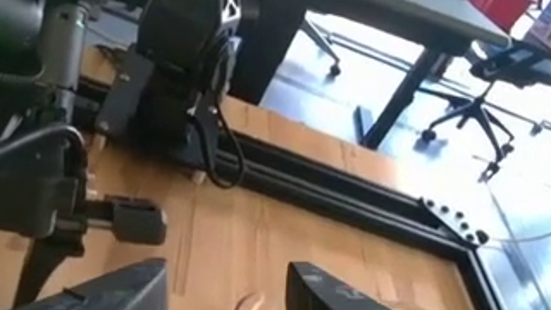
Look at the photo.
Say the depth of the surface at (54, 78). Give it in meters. 0.284 meters
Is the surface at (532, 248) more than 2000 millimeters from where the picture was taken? yes
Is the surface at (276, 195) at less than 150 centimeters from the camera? yes
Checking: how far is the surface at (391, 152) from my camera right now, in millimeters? 2722 millimeters
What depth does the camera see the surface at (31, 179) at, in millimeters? 244 millimeters
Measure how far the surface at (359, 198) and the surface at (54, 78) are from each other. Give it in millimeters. 430 millimeters
